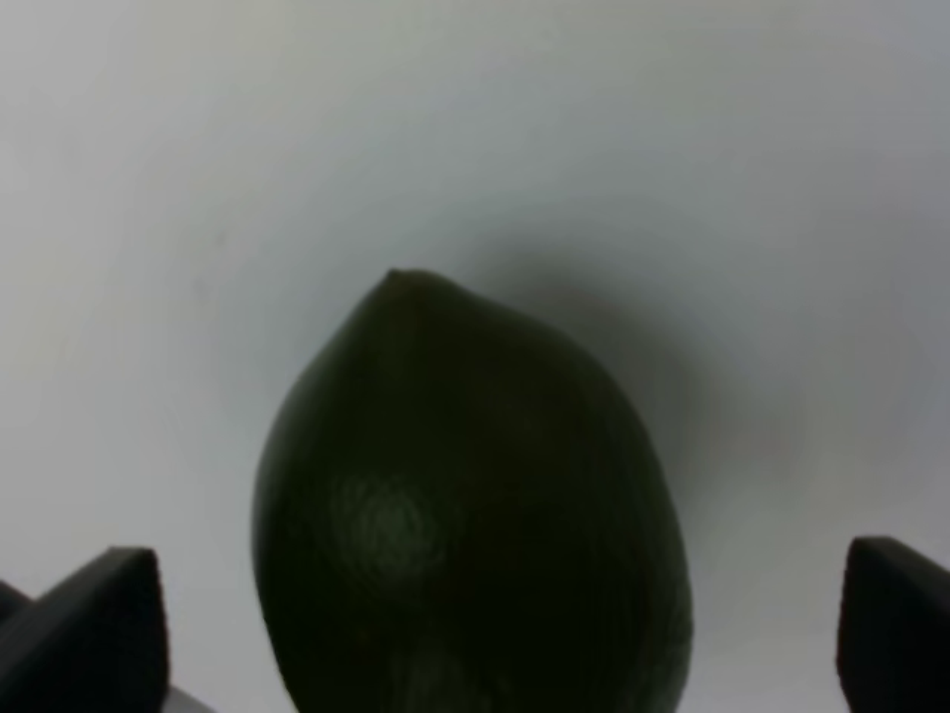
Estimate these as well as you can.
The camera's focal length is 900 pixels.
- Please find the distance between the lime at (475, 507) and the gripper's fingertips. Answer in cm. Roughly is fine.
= 2
